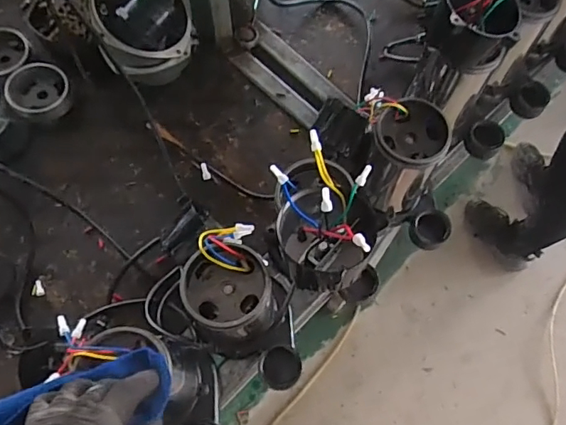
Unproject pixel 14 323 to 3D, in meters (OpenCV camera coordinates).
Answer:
(-0.357, 0.149, 0.676)

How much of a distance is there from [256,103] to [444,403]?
3.476 ft

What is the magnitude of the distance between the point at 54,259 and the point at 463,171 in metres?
1.348

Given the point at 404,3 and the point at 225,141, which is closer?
the point at 225,141

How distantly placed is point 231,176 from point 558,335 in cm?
124.7

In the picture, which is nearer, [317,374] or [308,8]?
[308,8]

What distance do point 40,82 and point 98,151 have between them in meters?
0.141

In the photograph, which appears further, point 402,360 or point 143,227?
point 402,360

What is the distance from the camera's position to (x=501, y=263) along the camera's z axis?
1525mm

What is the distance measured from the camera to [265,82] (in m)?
0.820

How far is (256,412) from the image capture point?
1347 mm

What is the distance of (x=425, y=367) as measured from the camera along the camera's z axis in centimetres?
140.8

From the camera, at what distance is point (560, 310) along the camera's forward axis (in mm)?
1470

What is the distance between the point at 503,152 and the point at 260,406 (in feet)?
3.953

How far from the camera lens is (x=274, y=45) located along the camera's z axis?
85.1 cm

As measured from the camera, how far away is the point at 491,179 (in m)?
1.718

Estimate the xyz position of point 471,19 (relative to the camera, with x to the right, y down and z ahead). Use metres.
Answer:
(0.226, -0.231, 0.578)

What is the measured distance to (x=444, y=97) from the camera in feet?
2.269

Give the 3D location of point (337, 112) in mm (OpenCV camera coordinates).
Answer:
(77, -139, 681)

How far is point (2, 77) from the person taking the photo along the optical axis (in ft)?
2.551

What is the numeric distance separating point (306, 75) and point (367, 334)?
88.4 centimetres

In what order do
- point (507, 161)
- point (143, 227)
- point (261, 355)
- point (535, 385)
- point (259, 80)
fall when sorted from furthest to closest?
point (507, 161) > point (535, 385) > point (259, 80) > point (143, 227) > point (261, 355)

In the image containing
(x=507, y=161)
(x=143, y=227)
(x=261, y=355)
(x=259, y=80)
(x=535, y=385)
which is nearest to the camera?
(x=261, y=355)
